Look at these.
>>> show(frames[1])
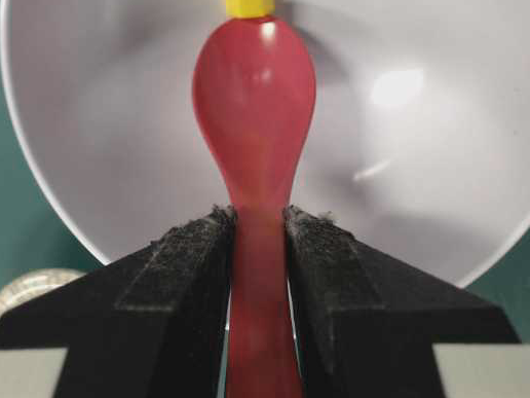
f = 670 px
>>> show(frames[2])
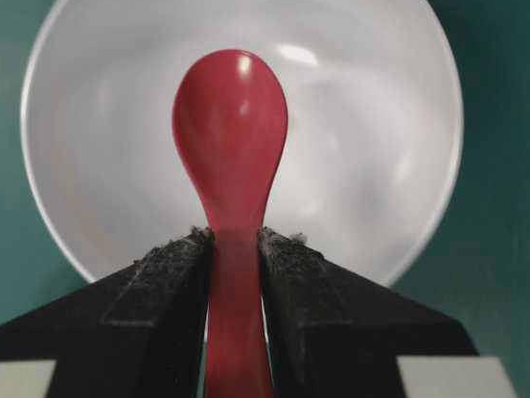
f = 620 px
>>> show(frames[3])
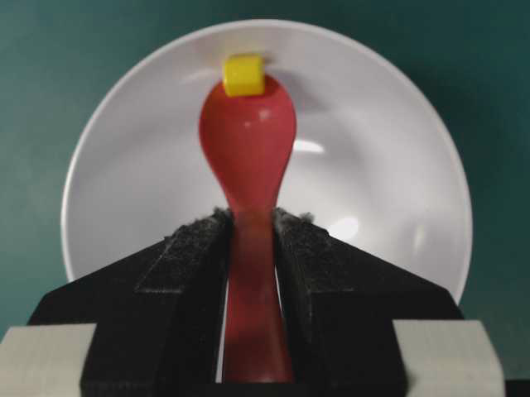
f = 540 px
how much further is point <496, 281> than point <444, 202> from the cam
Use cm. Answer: Roughly 4.9 cm
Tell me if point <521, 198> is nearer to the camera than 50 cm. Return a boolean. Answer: True
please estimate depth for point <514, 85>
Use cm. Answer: Roughly 26.2 cm
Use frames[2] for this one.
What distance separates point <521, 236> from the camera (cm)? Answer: Roughly 28.8 cm
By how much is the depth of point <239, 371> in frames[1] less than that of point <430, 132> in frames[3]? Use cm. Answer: 6.7 cm
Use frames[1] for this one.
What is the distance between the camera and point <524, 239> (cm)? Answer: Roughly 25.2 cm
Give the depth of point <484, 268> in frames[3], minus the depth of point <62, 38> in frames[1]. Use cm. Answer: 6.0 cm
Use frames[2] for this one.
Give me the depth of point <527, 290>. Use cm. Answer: Roughly 29.0 cm
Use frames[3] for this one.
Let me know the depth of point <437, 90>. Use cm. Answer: Roughly 26.8 cm
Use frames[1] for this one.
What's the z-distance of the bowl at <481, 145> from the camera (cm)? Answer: Roughly 20.6 cm
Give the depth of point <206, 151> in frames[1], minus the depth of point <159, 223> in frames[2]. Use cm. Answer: -3.5 cm
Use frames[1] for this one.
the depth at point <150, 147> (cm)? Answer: Roughly 22.3 cm
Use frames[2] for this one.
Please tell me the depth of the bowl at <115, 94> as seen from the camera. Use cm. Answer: Roughly 26.4 cm
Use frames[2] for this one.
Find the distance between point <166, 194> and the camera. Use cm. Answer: Roughly 27.4 cm
